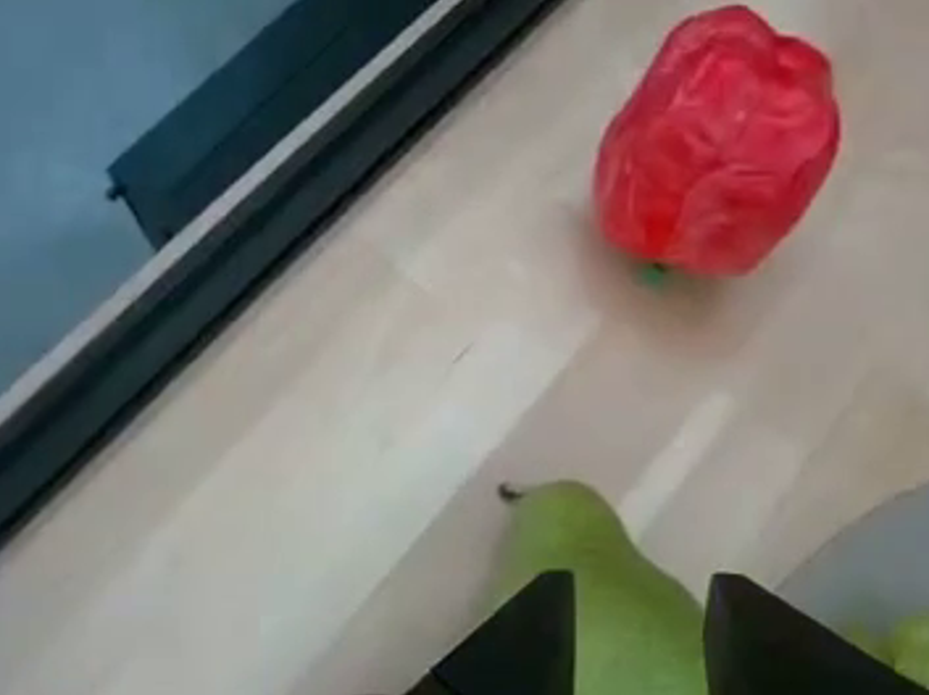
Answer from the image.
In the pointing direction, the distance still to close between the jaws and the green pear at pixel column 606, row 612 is 10 cm.
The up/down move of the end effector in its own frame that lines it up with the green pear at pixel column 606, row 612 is 6 cm down.
